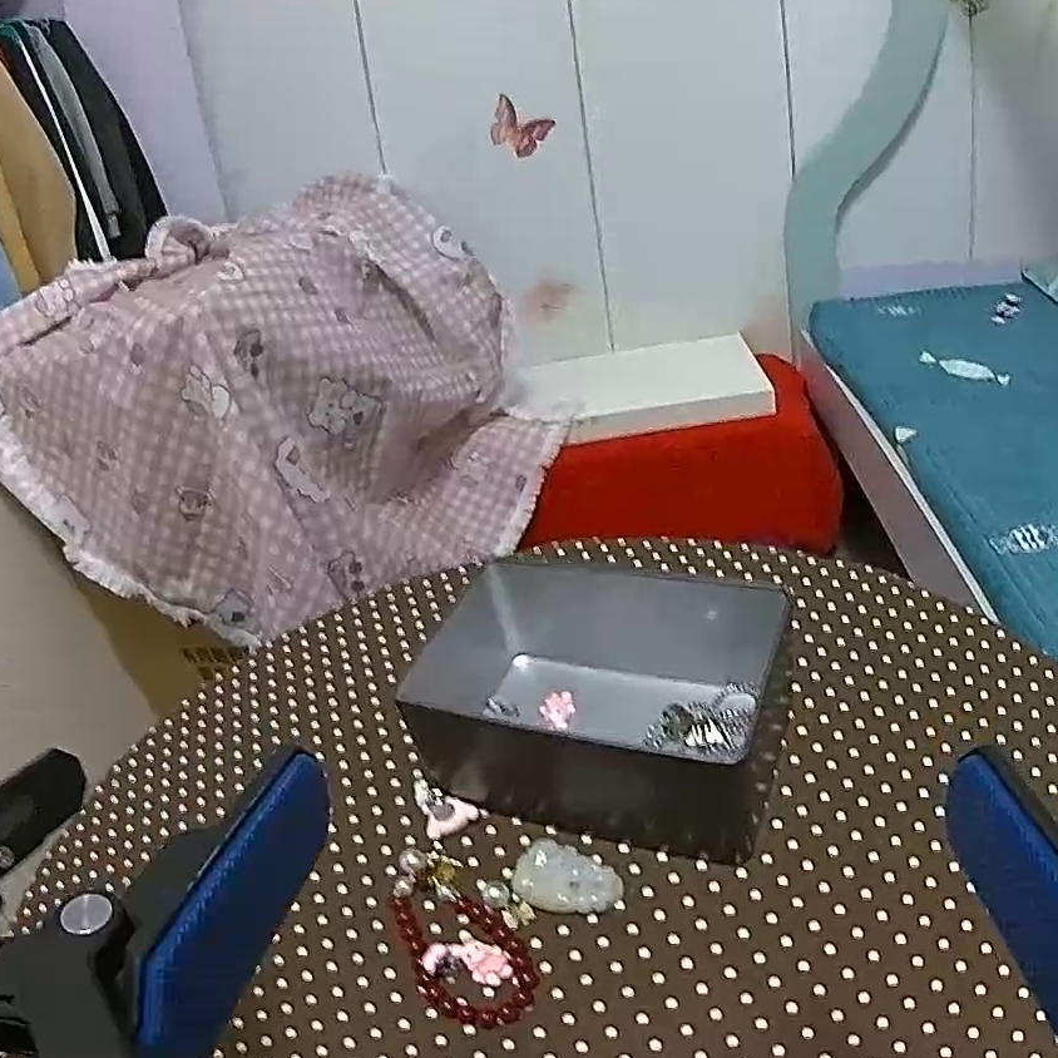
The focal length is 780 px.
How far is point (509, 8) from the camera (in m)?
1.17
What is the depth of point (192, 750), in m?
0.36
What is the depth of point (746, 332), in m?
1.58
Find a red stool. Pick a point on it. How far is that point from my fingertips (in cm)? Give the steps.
Where the fingertips would meet: pixel (642, 749), depth ≈ 12.9 cm
Red stool: pixel (759, 481), depth ≈ 137.3 cm
Ahead = object depth - fingertip depth = 137.3 - 12.9 = 124.4 cm
Right of the fingertips ≈ 21.9 cm
Down from the fingertips ≈ -13.4 cm
Straight-line distance = √(ahead² + right² + down²) = √(124.4² + 21.9² + (-13.4)²) = 127.0 cm
